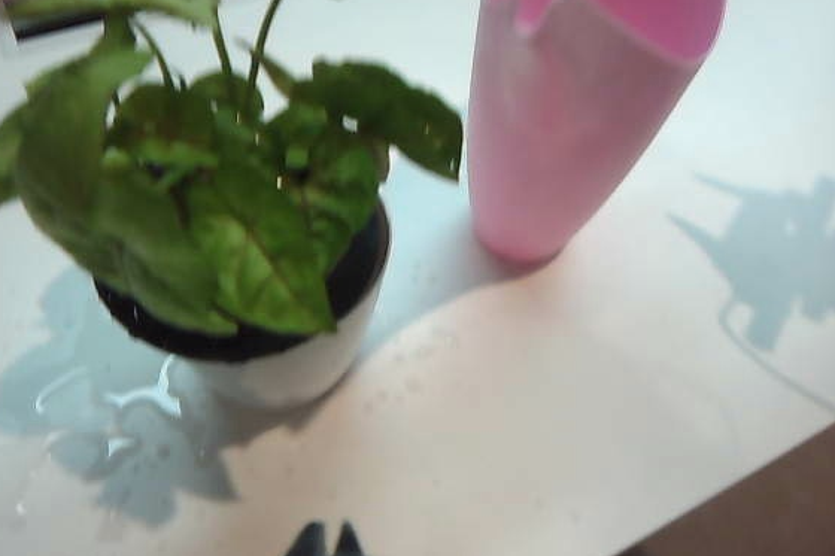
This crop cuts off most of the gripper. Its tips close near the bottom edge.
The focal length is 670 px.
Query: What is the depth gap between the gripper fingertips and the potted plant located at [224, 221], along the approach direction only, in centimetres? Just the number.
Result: 13.7
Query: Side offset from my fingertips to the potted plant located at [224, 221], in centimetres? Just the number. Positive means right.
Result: -4.9
